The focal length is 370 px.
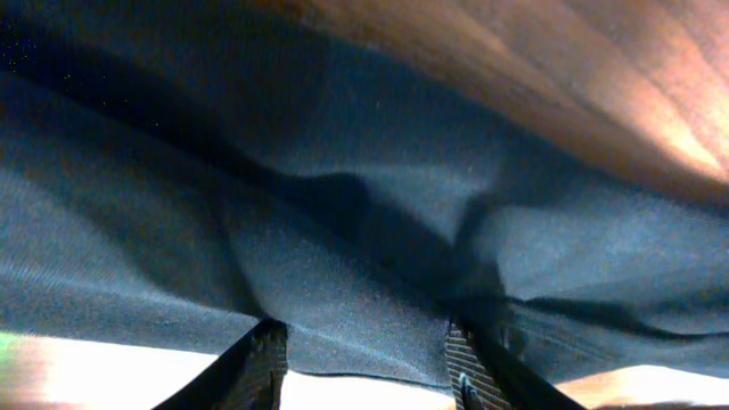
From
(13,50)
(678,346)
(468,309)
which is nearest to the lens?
(13,50)

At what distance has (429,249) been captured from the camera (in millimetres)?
103

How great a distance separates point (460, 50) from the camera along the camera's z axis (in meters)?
0.065

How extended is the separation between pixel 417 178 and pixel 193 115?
0.153 feet

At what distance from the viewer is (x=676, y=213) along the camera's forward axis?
0.105m

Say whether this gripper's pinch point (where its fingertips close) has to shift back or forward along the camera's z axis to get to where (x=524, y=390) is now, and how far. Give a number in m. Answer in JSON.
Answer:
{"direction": "back", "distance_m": 0.036}

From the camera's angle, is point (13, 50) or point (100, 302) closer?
point (13, 50)

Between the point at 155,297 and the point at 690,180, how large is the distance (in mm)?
144

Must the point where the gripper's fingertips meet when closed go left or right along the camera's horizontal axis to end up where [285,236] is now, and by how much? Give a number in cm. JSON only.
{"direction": "left", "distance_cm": 1.8}

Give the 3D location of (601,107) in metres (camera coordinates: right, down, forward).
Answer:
(0.051, -0.021, 0.079)

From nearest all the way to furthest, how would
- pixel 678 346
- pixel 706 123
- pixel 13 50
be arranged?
pixel 13 50, pixel 706 123, pixel 678 346

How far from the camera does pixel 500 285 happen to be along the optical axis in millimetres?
119

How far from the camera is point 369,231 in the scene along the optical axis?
94 mm

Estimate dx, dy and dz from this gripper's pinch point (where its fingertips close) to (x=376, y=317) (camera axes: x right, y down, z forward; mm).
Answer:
(3, -2, 11)

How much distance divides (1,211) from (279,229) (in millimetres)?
50

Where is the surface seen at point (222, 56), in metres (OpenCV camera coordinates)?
(-0.023, -0.024, 0.060)

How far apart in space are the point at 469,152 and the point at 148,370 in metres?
0.127

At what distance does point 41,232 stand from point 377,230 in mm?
69

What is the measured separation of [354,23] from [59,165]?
0.056 metres

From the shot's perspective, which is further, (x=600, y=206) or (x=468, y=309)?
(x=468, y=309)

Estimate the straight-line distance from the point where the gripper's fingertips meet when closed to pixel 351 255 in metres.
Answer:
0.021

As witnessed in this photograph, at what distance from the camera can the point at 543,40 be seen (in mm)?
66

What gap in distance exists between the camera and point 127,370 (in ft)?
0.404

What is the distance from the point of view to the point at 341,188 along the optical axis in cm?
8.3

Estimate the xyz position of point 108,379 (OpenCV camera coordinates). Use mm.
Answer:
(-89, 60, 125)

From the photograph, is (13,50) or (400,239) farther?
(400,239)

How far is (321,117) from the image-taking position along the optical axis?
70 mm
